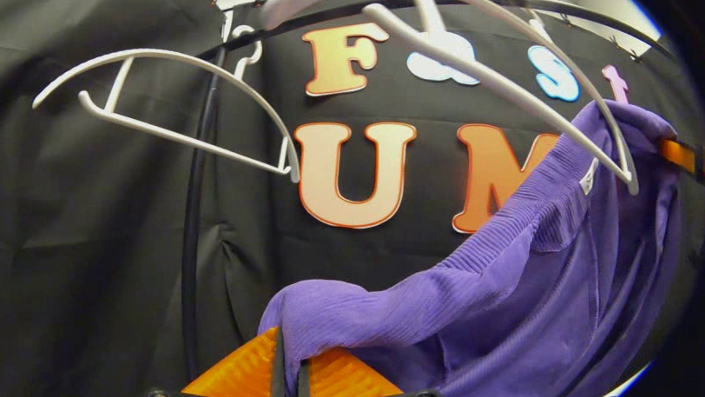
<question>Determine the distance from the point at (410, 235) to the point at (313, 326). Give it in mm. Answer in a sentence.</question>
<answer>The distance is about 621 millimetres.</answer>
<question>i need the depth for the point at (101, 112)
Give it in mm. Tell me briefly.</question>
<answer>Maybe 120 millimetres.</answer>
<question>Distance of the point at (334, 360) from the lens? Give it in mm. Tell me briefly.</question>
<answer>About 103 millimetres from the camera.</answer>
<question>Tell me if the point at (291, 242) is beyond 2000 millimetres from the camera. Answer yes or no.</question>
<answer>No.</answer>
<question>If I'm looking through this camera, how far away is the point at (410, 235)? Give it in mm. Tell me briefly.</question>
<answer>Roughly 710 millimetres.</answer>
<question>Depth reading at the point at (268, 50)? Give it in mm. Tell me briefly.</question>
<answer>Estimated at 773 millimetres.</answer>
